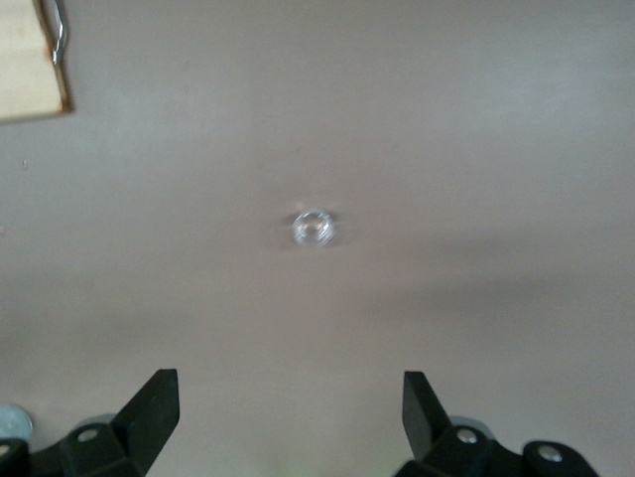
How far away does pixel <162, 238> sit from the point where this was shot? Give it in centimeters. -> 54.4 centimeters
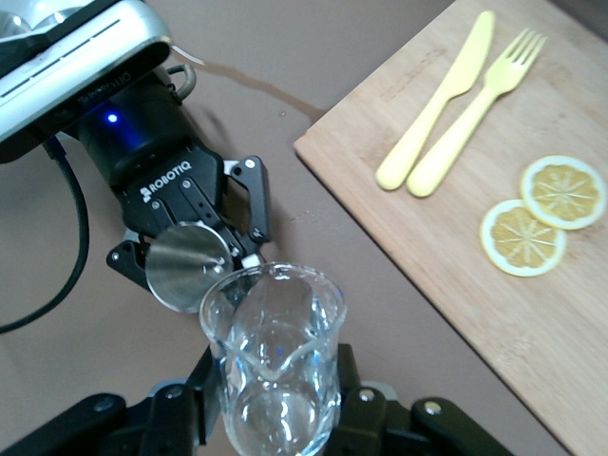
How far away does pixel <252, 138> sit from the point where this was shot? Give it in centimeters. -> 34.8 centimeters
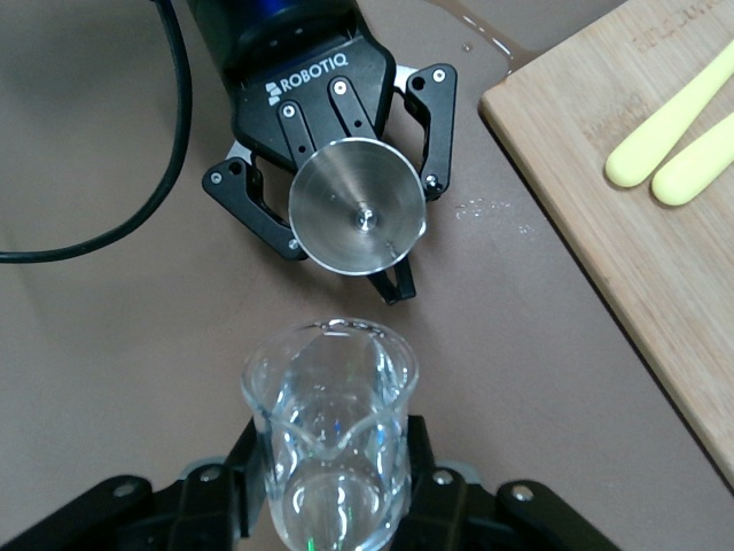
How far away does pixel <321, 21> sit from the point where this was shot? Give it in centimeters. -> 16.9 centimeters
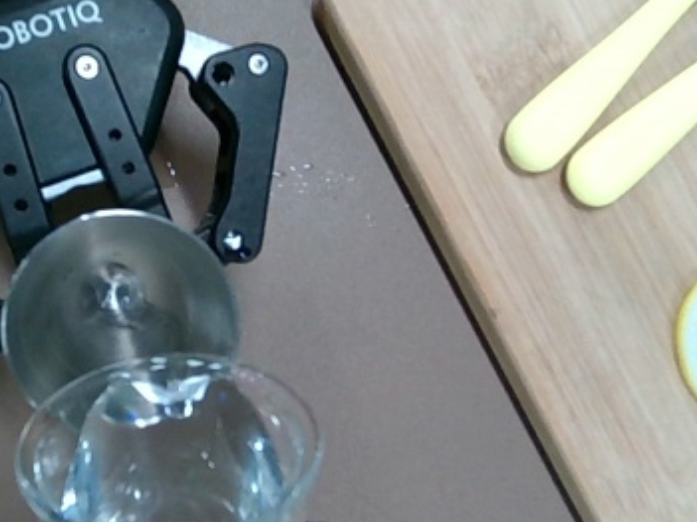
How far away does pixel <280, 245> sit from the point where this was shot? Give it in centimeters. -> 27.8 centimeters
